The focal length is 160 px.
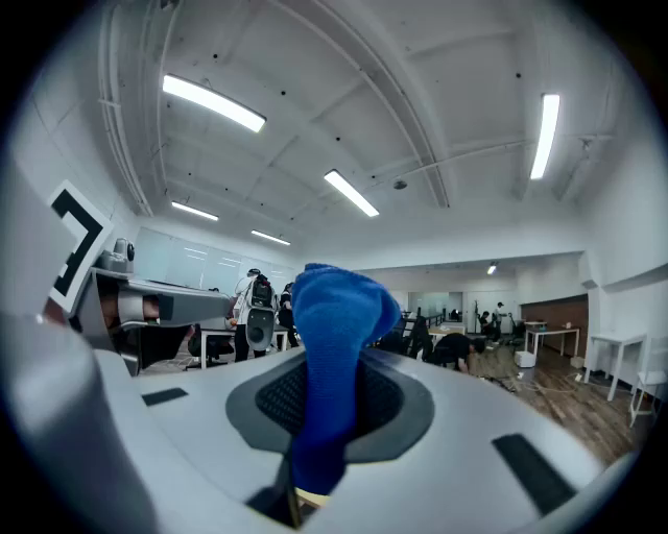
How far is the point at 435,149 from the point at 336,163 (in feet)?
5.829

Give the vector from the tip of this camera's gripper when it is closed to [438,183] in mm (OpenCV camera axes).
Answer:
(1961, -1685, 2376)

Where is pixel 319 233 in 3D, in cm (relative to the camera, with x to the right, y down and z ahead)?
(-62.9, -130.1, 573.2)

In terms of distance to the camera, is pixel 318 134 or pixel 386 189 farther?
pixel 386 189

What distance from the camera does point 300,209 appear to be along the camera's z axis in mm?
4441

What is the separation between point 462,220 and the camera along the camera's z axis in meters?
2.701

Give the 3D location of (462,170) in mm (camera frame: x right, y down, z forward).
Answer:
(2272, -1762, 2103)

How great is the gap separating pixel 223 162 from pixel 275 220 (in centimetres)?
230.0

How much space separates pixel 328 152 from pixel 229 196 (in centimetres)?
308.3

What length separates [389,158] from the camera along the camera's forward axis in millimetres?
2415

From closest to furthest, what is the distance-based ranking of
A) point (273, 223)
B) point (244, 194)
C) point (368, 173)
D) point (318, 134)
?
1. point (318, 134)
2. point (368, 173)
3. point (244, 194)
4. point (273, 223)

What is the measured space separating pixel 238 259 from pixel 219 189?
2.263 meters

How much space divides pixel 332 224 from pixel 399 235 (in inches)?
91.00

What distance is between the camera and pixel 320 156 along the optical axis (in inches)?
104.01

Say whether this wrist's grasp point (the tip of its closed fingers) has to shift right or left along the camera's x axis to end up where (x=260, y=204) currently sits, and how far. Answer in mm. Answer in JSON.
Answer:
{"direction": "left", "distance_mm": 2321}

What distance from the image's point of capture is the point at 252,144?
232.0 cm

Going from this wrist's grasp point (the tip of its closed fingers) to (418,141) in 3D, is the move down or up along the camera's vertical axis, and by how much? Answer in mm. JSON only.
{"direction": "up", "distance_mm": 2031}

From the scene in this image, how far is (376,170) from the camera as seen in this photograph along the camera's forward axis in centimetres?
275.5

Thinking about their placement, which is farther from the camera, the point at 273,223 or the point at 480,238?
the point at 273,223

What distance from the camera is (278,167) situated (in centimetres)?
295.3

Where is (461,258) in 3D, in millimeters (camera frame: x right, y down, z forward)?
(2470, -196, 2622)

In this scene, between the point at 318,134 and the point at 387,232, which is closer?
the point at 318,134

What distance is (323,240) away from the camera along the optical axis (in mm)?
5534

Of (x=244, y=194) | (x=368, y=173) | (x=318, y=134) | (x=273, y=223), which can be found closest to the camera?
(x=318, y=134)

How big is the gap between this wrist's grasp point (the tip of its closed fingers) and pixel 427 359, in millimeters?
3197

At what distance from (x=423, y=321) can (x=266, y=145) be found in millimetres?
4509

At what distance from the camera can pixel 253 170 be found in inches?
117.88
